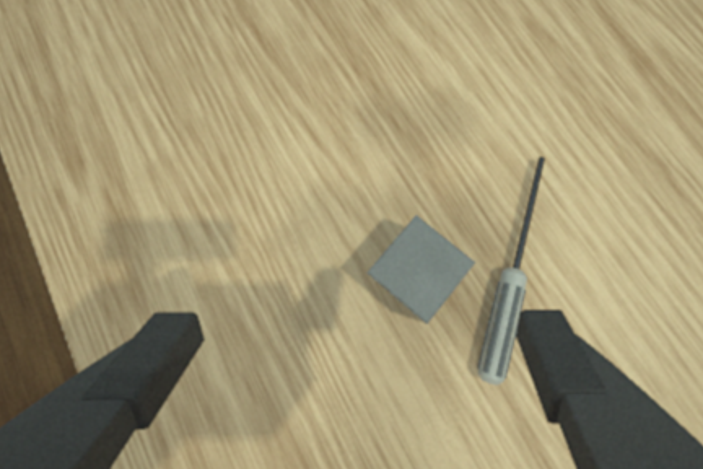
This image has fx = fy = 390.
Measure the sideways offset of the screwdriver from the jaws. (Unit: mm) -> Probably 70 mm right.
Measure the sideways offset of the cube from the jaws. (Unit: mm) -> Probably 19 mm right.
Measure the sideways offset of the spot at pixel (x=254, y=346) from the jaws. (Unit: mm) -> Probably 80 mm left.
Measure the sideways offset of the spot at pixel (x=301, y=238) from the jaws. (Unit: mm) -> Probably 55 mm left.
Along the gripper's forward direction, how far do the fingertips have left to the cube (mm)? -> 99 mm or so.
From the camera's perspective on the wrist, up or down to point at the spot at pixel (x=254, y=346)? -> Should be down.
